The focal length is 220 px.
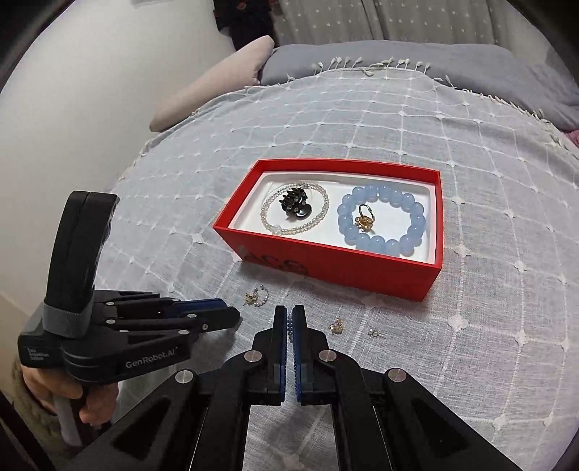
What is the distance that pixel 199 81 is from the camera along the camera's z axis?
703 millimetres

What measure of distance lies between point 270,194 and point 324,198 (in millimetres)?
59

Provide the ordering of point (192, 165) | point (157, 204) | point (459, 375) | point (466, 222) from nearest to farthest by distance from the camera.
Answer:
1. point (459, 375)
2. point (466, 222)
3. point (157, 204)
4. point (192, 165)

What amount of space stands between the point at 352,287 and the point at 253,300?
8.9cm

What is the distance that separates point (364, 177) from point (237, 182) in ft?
0.662

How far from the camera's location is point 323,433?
0.393ft

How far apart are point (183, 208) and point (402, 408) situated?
36.8cm

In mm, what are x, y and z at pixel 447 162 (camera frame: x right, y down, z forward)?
(204, -122, 221)

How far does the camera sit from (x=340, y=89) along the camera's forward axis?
0.450 m

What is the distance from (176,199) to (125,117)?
1379 mm

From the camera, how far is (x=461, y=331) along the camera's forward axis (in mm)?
125

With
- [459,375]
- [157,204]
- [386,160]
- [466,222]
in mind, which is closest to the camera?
[459,375]

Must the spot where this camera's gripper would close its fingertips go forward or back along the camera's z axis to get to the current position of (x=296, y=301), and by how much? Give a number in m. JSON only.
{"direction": "forward", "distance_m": 0.057}

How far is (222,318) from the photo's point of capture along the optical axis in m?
0.173

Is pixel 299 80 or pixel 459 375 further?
pixel 299 80

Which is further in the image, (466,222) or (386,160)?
(386,160)

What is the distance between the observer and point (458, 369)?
0.368ft

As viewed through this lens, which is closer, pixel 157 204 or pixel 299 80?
pixel 157 204

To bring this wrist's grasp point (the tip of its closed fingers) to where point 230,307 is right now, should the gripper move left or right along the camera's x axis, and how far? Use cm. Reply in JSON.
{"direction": "left", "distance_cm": 5.3}

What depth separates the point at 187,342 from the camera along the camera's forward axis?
118 millimetres

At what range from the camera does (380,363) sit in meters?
0.138

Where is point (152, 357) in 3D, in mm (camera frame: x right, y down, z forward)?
(-75, 55, 95)

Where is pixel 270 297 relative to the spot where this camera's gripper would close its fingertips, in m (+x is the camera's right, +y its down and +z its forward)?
(-0.019, 0.001, 0.067)

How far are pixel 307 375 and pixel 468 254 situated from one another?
7.13 inches

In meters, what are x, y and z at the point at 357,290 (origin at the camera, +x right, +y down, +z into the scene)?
(0.055, 0.028, 0.176)

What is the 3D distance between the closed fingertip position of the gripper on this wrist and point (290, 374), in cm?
5.7

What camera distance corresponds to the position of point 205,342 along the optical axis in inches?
7.44
